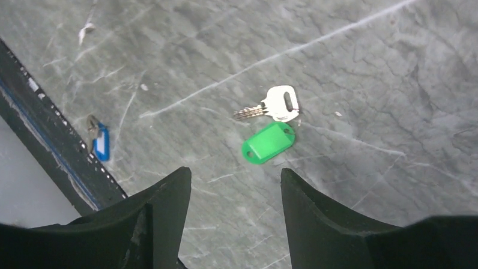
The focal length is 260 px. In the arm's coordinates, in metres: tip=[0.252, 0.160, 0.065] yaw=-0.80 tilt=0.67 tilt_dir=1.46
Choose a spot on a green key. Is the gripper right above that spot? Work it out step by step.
Green key: pixel (269, 142)
Spot straight below the gripper: (270, 140)
Gap right in the image ~ -0.001 m
Gap up in the image ~ -0.001 m
Image right, in the arm's axes = (cos(yaw), sin(yaw)) = (cos(-0.80), sin(-0.80)) = (0.697, -0.717)
Image up, in the arm's axes = (-sin(yaw), cos(yaw)) = (0.717, 0.697)
Move = gap right * image right + gap up * image up = -0.001 * (0.697, -0.717) + (-0.001) * (0.717, 0.697) = (-0.001, 0.000) m
Target = tip + move = (0.252, 0.160) + (-0.001, 0.000) = (0.251, 0.160) m
Distance to move = sqrt((-0.001)**2 + 0.000**2) = 0.001 m
Lined up (within 0.02 m)? 0.001 < 0.02, so yes
